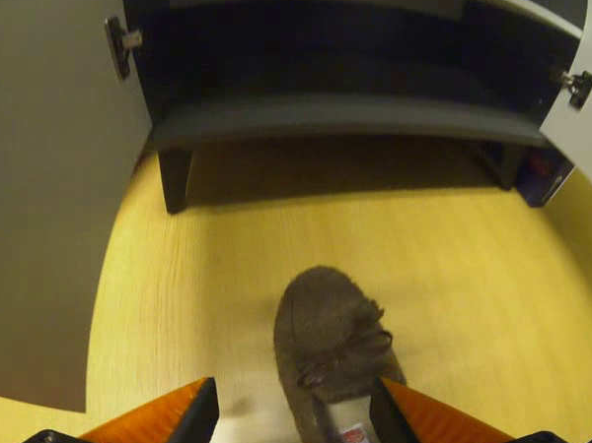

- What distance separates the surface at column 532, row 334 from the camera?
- The camera is 23.8 centimeters from the surface at column 532, row 334.
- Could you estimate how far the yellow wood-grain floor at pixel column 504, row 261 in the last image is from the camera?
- Its depth is about 30.8 centimeters.
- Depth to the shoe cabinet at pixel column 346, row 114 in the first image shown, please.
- The shoe cabinet at pixel column 346, row 114 in the first image shown sits about 29.4 centimeters away.
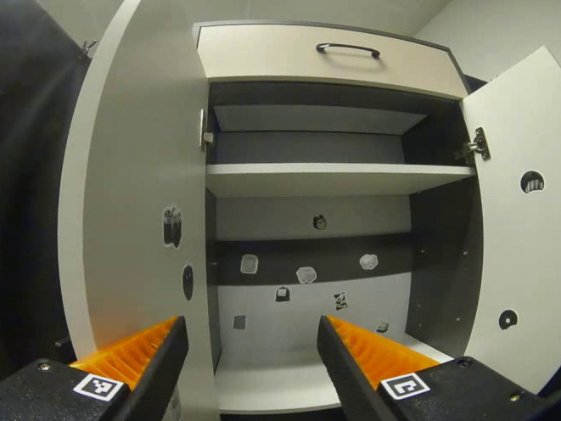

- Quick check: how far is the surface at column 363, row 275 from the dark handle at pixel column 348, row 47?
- About 58.2 centimeters, straight-line.
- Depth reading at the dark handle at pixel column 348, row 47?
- Close to 39.6 centimeters.
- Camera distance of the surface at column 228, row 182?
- 44.4 centimeters from the camera.
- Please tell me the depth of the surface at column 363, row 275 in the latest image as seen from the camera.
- 65.1 centimeters or so.
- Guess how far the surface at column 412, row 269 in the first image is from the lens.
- 30.0 centimeters.
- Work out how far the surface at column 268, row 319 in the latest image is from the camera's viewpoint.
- The depth is 63.7 centimeters.
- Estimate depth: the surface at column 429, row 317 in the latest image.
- Somewhere near 54.0 centimeters.
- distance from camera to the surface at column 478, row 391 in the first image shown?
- Looks like 20.6 centimeters.
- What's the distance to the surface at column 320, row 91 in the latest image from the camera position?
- I'd estimate 44.4 centimeters.
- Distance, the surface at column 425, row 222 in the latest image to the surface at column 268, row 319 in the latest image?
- Straight line: 47.0 centimeters.
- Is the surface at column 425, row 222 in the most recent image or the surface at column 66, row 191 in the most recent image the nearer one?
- It's the surface at column 66, row 191 in the most recent image.
